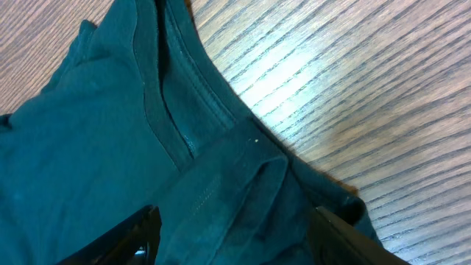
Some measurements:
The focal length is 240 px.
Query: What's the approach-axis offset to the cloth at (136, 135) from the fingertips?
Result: 9.0 cm
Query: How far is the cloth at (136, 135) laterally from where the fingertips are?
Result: 7.3 cm left
